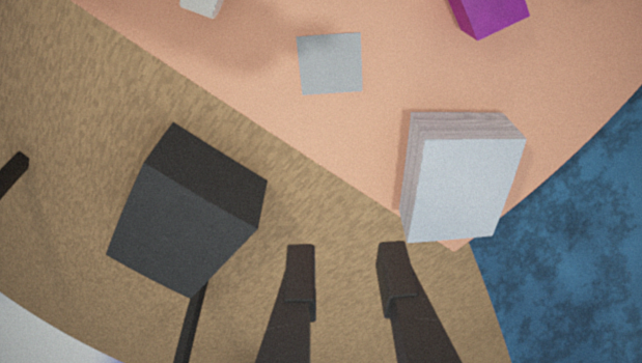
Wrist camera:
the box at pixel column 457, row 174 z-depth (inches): 12.1
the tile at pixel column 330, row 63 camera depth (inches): 11.7
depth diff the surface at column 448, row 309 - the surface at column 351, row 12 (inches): 75.8
